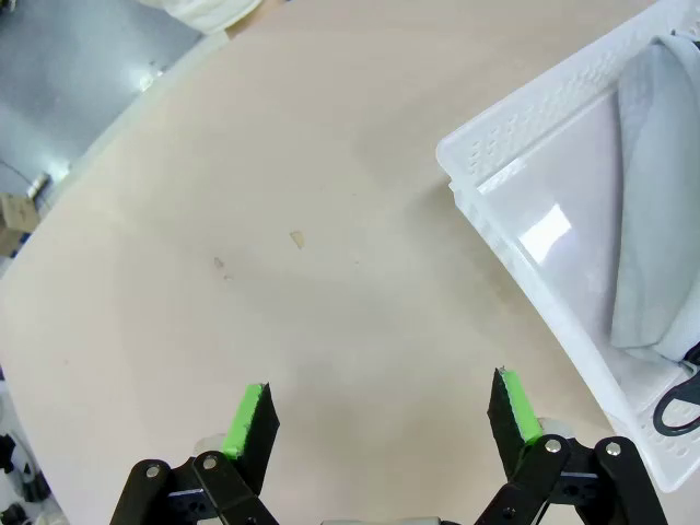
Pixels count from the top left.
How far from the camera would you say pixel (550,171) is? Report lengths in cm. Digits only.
23.2
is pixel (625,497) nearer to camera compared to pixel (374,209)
yes
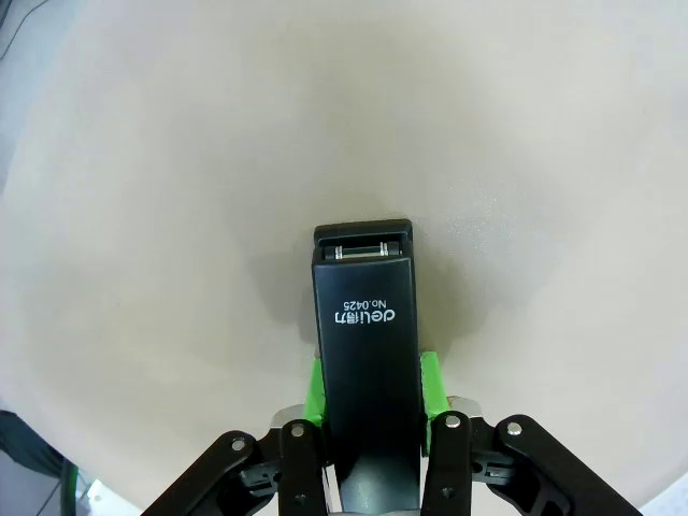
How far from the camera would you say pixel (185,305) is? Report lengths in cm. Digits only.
14.8
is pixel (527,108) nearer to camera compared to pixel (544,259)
yes
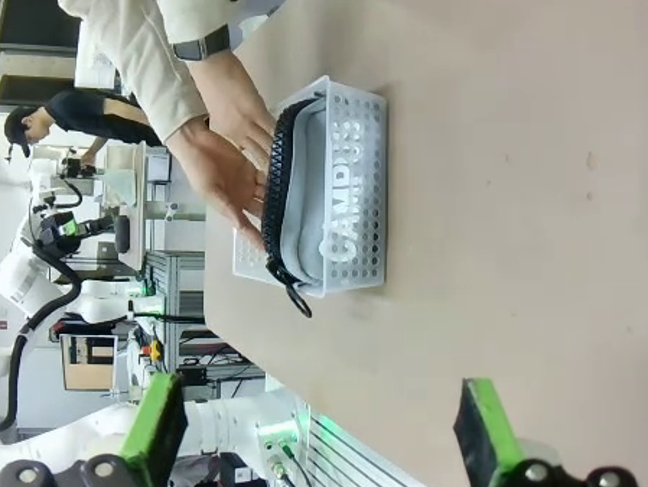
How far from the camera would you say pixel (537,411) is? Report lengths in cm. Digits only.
36.6
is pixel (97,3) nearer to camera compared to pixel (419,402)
no
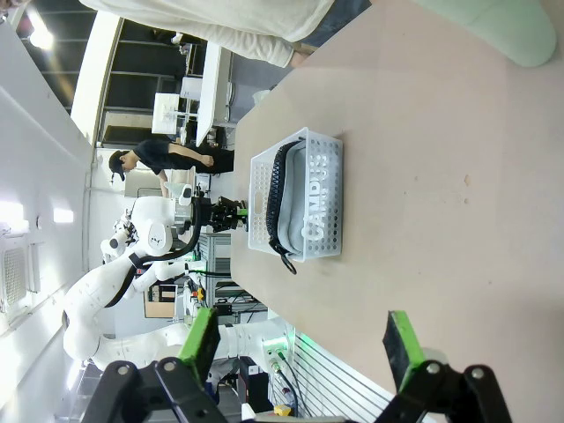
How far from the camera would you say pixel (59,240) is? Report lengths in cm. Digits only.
406.3
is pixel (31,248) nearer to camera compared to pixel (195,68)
yes
